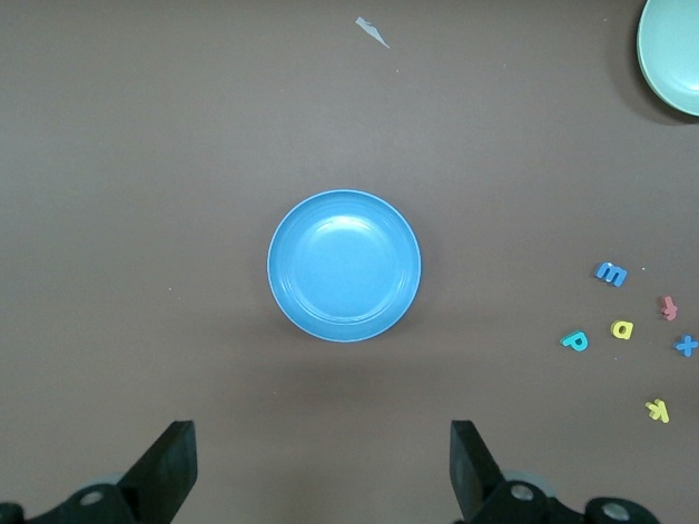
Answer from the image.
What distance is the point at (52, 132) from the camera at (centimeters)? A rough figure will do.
Around 57 cm.
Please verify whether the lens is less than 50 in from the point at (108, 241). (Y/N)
Y
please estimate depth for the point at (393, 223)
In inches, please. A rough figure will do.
That's 22 in.
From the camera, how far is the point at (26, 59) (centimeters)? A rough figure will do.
It's about 56 cm away.
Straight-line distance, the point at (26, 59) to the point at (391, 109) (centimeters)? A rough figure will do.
That's roughly 48 cm.
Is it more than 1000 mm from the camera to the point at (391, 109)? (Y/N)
N
